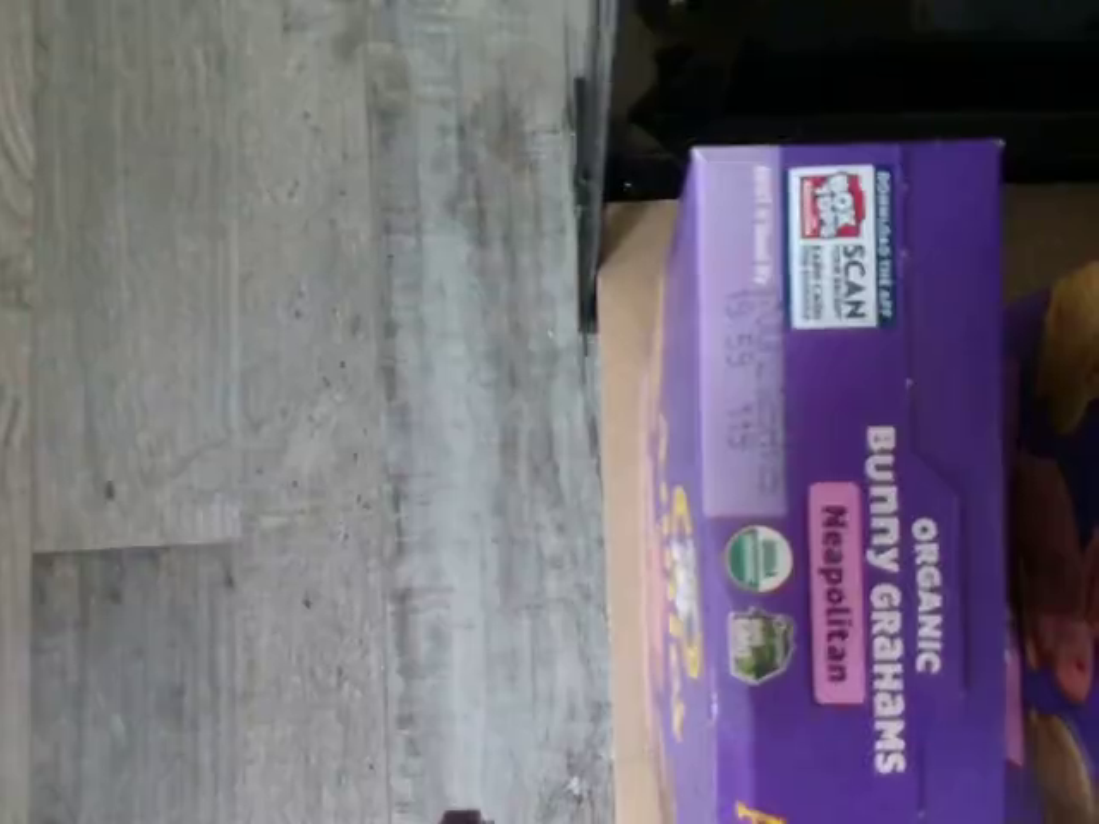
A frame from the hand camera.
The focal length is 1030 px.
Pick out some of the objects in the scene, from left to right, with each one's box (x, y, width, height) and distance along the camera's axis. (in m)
brown cardboard box: [599, 185, 500, 639]; 0.355 m
purple snack box: [644, 141, 367, 683]; 0.153 m
purple snack package: [1006, 264, 93, 560]; 0.244 m

